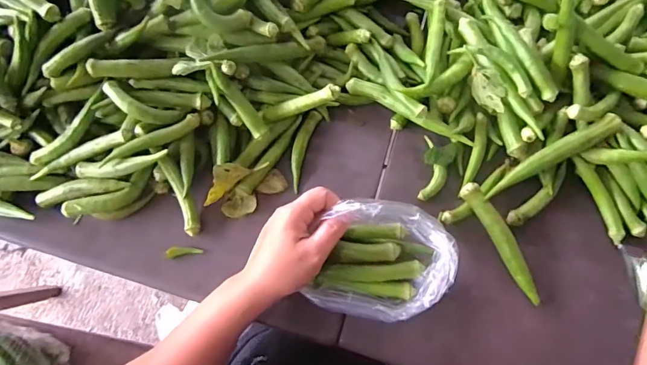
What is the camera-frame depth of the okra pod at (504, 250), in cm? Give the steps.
Edges: (463, 185), (539, 302)
Physical size across the line of sight ≈ 14.8 cm
Apparent size = √((539 - 463)² + (302 - 185)²) = 140 px
Focal length ≈ 430 px
Depth = focal length × physical size / apparent size = 430 × 14.8 / 140 = 45.5 cm
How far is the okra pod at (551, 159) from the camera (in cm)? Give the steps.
Edges: (484, 196), (623, 124)
Physical size across the line of sight ≈ 17.2 cm
Apparent size = √((623 - 484)² + (196 - 124)²) = 157 px
Depth = focal length × physical size / apparent size = 430 × 17.2 / 157 = 47.1 cm
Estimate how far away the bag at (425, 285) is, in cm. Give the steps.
Edges: (300, 290), (447, 290)
Physical size across the line of sight ≈ 14.6 cm
Apparent size = 447 - 300 = 147 px
Depth = focal length × physical size / apparent size = 430 × 14.6 / 147 = 42.7 cm
